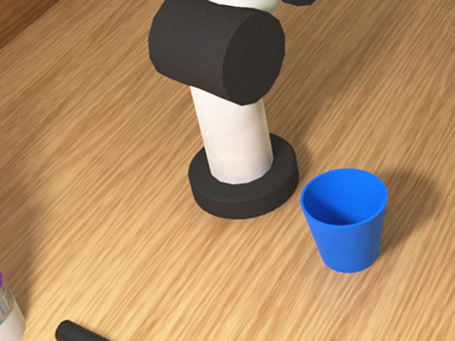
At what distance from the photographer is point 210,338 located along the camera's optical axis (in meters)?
0.873

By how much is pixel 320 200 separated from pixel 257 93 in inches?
5.27

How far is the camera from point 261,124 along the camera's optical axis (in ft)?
3.157

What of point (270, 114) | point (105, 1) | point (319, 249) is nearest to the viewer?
point (319, 249)

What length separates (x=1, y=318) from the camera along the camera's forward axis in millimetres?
881

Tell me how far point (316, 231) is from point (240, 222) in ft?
0.470

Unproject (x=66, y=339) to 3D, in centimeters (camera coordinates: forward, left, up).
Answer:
(87.9, 16.6, -17.4)

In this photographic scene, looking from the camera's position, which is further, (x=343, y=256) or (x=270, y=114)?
(x=270, y=114)

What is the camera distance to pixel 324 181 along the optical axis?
0.914 metres

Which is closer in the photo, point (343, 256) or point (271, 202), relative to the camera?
point (343, 256)

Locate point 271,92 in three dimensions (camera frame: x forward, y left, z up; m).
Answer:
(1.182, -0.061, 0.108)

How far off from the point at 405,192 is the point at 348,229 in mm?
166

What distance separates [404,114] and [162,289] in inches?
15.48

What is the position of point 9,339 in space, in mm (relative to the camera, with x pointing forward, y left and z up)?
(899, 229, -178)

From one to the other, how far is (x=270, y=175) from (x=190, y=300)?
180 mm

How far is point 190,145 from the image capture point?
3.685 feet

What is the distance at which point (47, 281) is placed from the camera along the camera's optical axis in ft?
3.204

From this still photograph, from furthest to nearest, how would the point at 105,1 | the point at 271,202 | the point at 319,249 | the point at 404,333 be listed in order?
the point at 105,1, the point at 271,202, the point at 319,249, the point at 404,333

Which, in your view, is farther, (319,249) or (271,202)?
(271,202)

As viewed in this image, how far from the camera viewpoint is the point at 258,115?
95.2 centimetres

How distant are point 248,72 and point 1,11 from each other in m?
0.656

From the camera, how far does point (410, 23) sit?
125.3 centimetres

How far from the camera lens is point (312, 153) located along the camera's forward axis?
3.505ft
